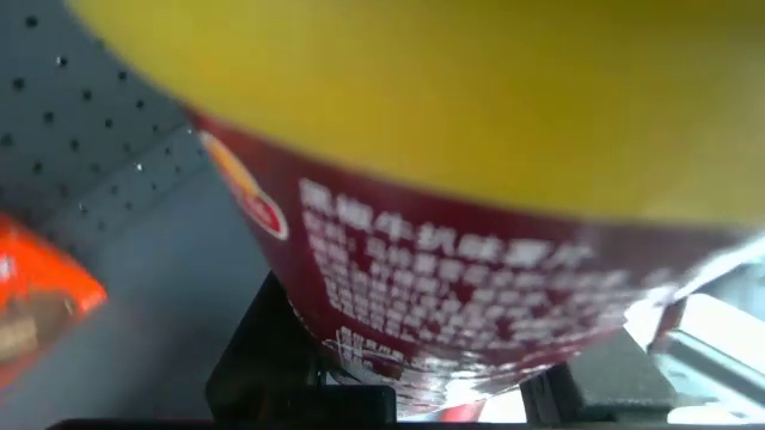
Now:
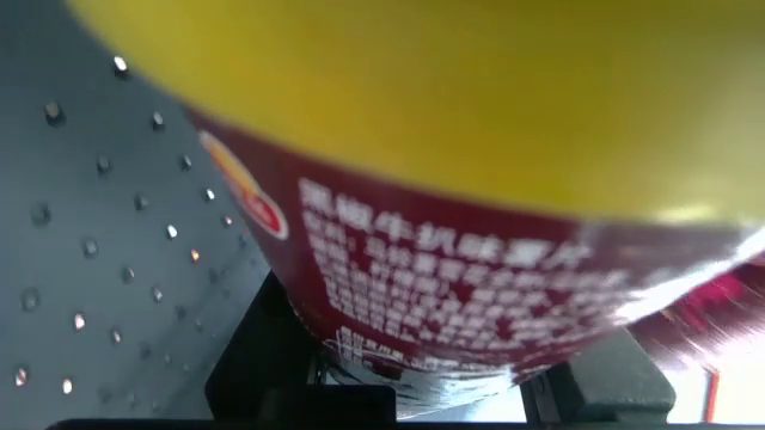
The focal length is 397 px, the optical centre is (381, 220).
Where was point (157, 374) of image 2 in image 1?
[136, 176]
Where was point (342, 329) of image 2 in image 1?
on the gripper
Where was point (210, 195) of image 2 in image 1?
hidden
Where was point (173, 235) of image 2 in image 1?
hidden
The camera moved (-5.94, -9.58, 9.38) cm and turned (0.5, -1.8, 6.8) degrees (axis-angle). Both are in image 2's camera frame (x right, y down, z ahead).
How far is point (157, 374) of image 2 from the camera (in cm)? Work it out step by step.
Match in image 1: (136, 176)
Lens distortion: small
Corrected for the turn = (136, 176) rotated by (-0.5, 1.8, -6.8) degrees = (150, 208)
Shift in y = 208 - 374 = -166 px
Pixels from centre = 208 - 220 = -12 px
Depth = (focal length * move down - pixels from centre * move ahead) / shift = (397 * (-9.58) - (-12) * 9.38) / (-166) = (-3803.26 - (-112.56)) / (-166) = -3690.7 / (-166) = 22.2 cm
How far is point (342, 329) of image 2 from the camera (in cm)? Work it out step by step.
Match in image 1: it moves with the camera, so can't triangulate
Depth by eye: about 6.1 cm
